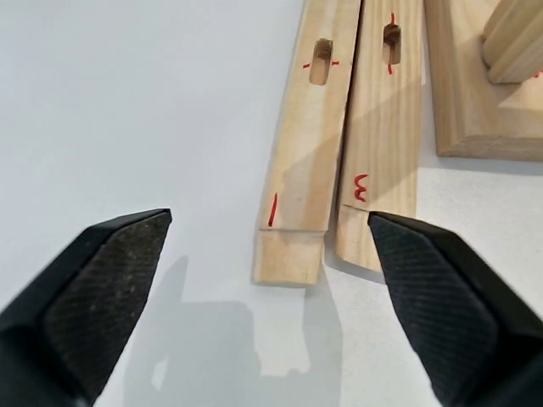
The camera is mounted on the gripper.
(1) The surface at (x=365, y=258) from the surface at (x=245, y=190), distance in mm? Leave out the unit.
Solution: 82
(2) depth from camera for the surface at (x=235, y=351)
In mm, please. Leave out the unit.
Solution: 141
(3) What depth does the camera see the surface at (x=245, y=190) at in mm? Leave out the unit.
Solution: 165
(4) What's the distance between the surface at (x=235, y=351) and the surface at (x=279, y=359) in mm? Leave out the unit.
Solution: 24
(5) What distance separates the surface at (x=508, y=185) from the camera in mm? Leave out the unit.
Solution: 147
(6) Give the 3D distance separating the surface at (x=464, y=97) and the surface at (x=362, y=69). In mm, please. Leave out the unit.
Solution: 58
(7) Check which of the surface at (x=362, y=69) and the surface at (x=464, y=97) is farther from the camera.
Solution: surface at (x=362, y=69)
